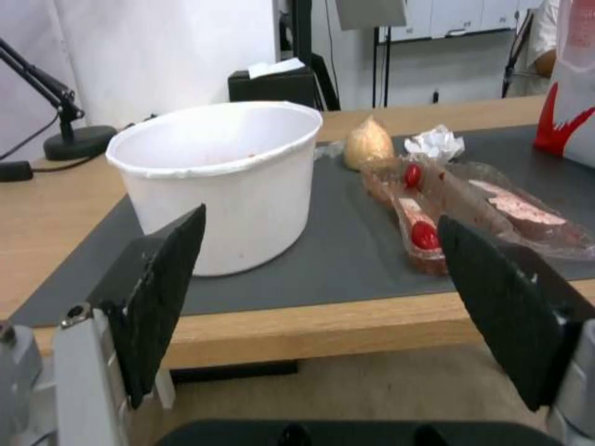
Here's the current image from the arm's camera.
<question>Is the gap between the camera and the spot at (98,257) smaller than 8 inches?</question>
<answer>no</answer>
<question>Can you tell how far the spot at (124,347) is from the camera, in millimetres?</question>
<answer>~75 millimetres</answer>
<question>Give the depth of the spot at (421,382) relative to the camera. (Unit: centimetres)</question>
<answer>~110.7 centimetres</answer>
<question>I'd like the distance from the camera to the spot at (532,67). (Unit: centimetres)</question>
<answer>~180.8 centimetres</answer>
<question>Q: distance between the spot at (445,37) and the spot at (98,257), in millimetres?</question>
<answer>~3159 millimetres</answer>
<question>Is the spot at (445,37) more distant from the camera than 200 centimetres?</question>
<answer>yes</answer>
